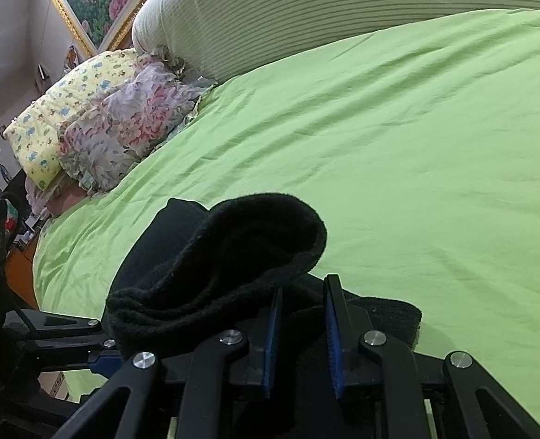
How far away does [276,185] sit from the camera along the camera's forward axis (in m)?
0.293

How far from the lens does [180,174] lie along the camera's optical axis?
1.471 feet

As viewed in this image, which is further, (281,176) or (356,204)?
(281,176)

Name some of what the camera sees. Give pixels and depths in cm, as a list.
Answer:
- pants [220, 270]: 10.7 cm

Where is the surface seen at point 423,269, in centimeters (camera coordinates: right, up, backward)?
(8.9, -3.0, -14.9)

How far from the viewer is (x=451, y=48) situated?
25.5 centimetres

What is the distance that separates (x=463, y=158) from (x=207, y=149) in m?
0.375

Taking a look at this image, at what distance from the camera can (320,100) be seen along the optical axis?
0.353 meters

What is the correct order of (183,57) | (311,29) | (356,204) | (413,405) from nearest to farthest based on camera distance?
(413,405) < (356,204) < (311,29) < (183,57)

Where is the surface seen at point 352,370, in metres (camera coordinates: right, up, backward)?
(0.022, -0.042, -0.070)

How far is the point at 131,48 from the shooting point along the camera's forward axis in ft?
2.511

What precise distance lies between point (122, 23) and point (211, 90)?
2.545ft

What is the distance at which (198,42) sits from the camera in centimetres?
57.5

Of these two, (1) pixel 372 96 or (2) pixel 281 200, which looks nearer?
(2) pixel 281 200

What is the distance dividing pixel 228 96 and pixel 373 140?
0.400m

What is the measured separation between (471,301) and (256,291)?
0.111 metres

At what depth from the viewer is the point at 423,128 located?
0.227m

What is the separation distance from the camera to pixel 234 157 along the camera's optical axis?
1.260 ft
